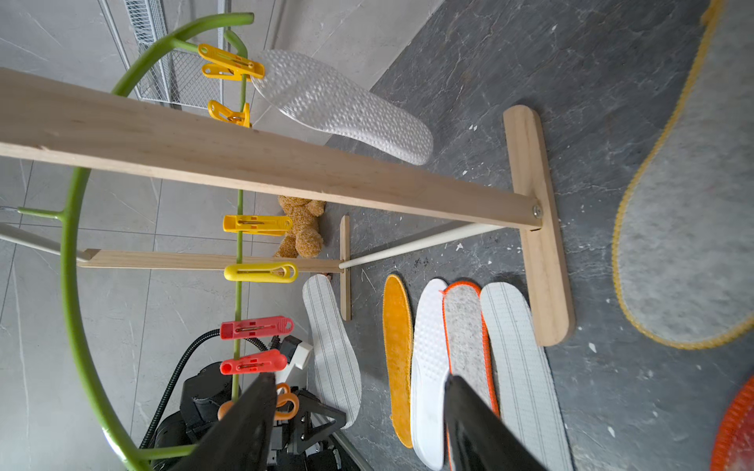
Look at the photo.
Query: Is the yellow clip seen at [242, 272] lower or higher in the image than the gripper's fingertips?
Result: Higher
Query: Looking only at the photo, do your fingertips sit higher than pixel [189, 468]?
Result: Yes
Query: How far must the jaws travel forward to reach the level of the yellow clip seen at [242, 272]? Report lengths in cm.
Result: Approx. 12.1 centimeters
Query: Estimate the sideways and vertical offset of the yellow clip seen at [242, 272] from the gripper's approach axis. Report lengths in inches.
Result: 4.0 inches to the left / 1.4 inches down
